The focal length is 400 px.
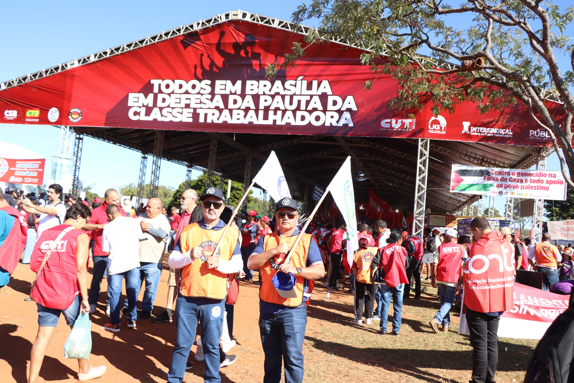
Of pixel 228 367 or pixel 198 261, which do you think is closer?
pixel 198 261

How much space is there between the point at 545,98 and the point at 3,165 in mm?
17615

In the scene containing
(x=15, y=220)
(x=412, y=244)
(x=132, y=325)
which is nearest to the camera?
(x=15, y=220)

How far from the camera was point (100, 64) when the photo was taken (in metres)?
15.5

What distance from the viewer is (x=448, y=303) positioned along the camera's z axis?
7.24m

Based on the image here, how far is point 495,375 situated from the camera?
198 inches

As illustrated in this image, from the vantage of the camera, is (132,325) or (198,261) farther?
(132,325)

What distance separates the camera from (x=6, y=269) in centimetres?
407

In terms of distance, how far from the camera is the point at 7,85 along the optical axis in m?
16.1

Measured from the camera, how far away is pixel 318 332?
6672 mm

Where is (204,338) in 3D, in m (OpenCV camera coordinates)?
(-0.70, 1.25, 3.42)

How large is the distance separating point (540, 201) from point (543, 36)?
822cm

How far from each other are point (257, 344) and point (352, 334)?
6.17 ft

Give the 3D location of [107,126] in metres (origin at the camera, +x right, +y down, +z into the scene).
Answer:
(-6.66, -2.41, 14.98)

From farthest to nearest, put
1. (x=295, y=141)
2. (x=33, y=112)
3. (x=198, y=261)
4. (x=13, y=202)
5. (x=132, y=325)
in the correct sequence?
(x=295, y=141), (x=33, y=112), (x=13, y=202), (x=132, y=325), (x=198, y=261)

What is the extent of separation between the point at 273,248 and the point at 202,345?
1035 mm

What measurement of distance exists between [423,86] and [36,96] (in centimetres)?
1429

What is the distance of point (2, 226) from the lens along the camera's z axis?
4004 mm

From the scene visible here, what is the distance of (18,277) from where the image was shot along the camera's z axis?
8562 mm

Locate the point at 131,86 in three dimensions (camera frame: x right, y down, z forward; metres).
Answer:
(-5.83, -3.96, 15.14)

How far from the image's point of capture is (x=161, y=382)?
13.2 feet

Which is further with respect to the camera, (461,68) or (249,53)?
(249,53)

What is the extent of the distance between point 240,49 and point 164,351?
12.0 metres
